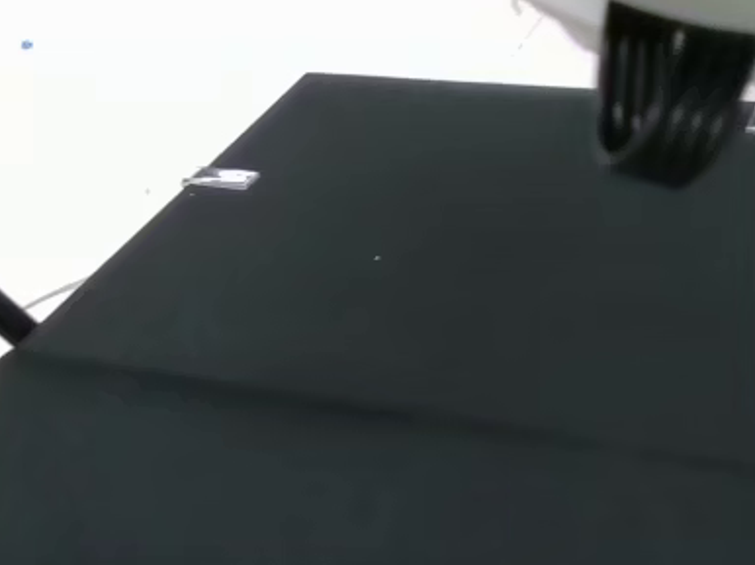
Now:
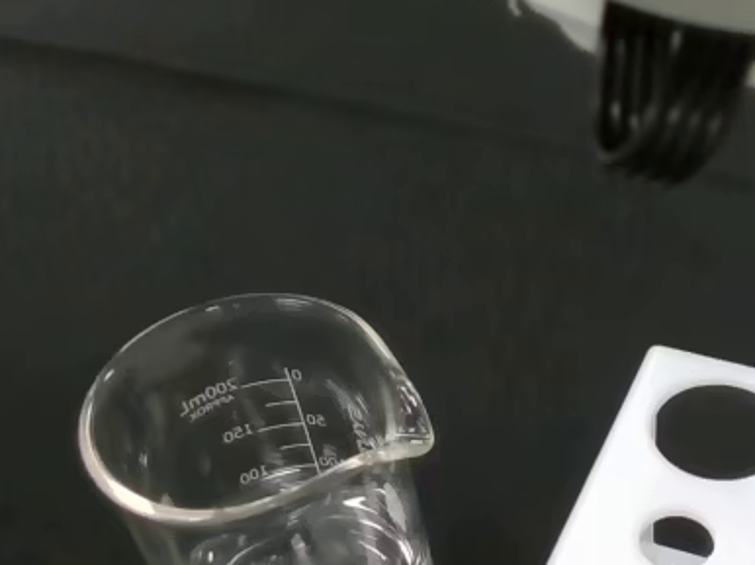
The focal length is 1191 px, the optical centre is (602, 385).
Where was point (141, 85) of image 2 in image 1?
[296, 413]
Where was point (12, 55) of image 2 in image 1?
[177, 389]
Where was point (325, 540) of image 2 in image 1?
out of view
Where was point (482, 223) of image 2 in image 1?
[615, 537]
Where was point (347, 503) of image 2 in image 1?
out of view
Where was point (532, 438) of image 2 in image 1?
out of view
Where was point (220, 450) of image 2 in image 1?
out of view
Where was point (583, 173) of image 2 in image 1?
[698, 479]
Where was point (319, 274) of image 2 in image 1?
out of view
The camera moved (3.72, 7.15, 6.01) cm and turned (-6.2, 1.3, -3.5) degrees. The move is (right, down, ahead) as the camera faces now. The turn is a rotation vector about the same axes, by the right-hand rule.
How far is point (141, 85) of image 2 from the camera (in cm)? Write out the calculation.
Match in image 1: (296, 413)
Lens distortion: small
Corrected for the turn = (296, 413) rotated by (6.2, -1.3, 3.5) degrees = (268, 264)
Shift in y = 264 - 85 = 179 px
Pixels from centre = 264 - 385 = -121 px
Depth = (focal length * move down - pixels from centre * move ahead) / shift = (1191 * 7.15 - (-121) * 6.01) / 179 = (8515.65 - (-727.21)) / 179 = 9242.86 / 179 = 51.6 cm
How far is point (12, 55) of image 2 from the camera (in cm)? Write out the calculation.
Match in image 1: (177, 389)
Lens distortion: too large to triangulate
Depth ≈ 54.3 cm
